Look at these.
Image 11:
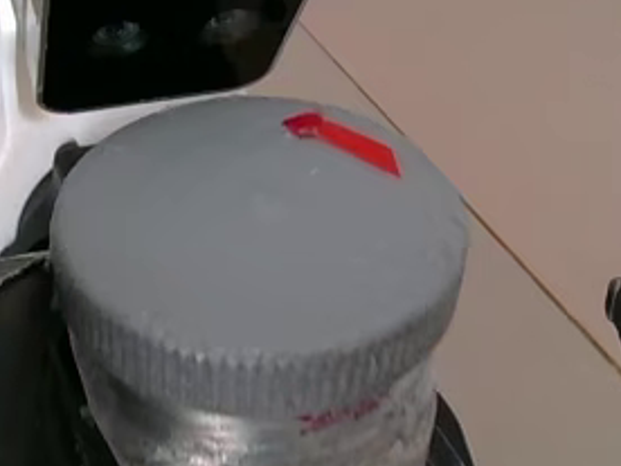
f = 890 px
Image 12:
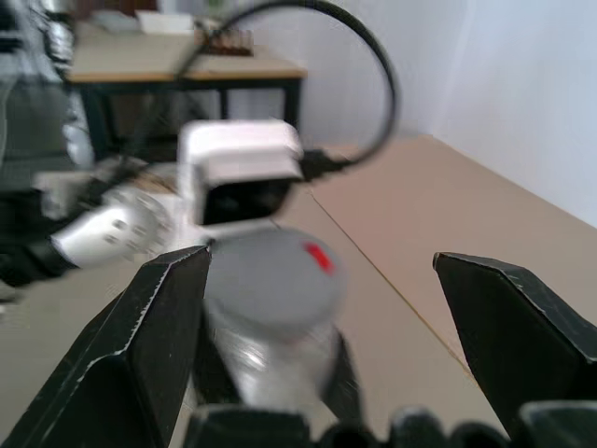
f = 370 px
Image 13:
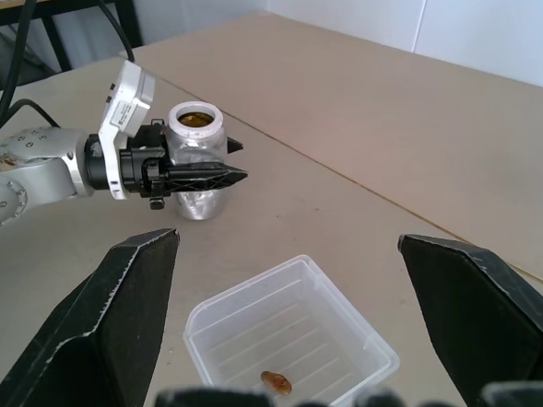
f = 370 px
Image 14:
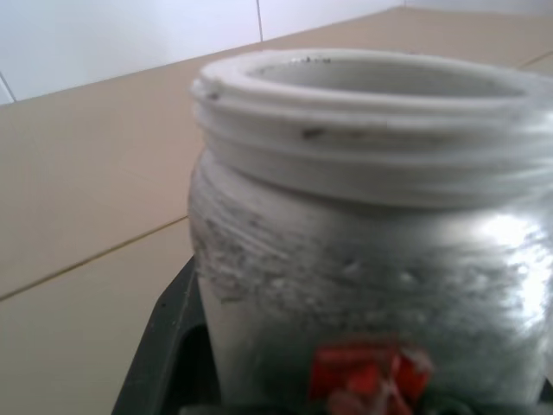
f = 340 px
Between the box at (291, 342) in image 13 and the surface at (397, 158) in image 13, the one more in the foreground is the box at (291, 342) in image 13.
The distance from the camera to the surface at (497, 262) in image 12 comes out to 0.08 meters.
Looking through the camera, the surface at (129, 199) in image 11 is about 0.11 meters away.
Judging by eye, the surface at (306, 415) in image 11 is 0.09 meters from the camera.
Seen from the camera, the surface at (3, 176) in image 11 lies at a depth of 0.15 meters.
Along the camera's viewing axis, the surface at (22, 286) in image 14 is 0.17 meters out.
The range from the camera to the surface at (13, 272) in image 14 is 0.18 meters.
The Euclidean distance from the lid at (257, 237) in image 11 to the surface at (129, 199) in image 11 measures 0.02 meters.
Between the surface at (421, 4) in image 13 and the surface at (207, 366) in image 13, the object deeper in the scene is the surface at (421, 4) in image 13.
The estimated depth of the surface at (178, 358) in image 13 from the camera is 0.26 meters.
